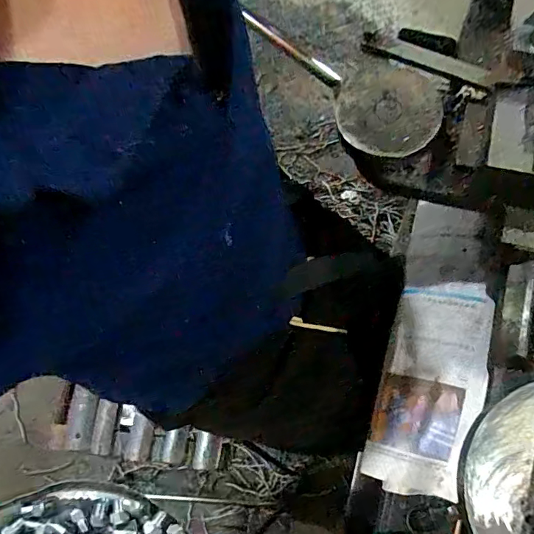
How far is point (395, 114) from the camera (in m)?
0.42
